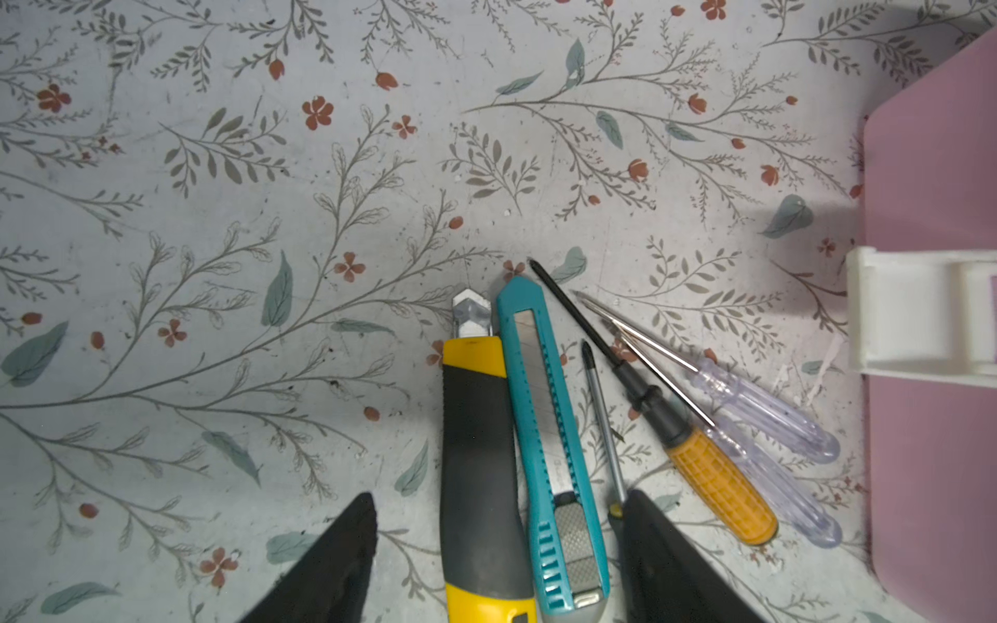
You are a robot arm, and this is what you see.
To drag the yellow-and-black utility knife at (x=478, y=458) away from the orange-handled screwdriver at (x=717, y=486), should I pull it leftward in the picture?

yes

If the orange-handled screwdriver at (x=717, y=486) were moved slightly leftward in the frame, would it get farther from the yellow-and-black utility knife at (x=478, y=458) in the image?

no

